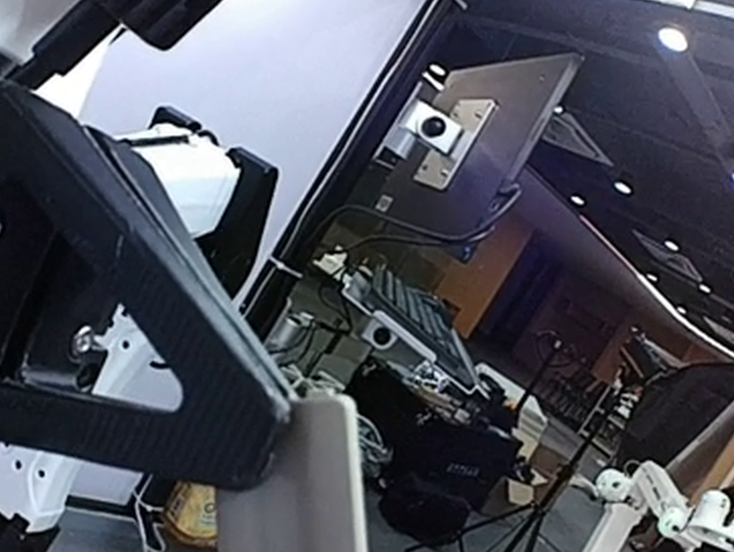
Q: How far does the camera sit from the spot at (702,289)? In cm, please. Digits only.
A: 432.1
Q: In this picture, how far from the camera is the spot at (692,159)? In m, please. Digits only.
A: 4.164
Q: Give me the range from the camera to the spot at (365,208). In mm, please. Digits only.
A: 781
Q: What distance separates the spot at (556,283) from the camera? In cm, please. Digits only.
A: 427.6
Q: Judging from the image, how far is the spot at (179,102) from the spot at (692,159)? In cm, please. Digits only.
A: 425.5
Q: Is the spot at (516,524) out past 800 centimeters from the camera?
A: no
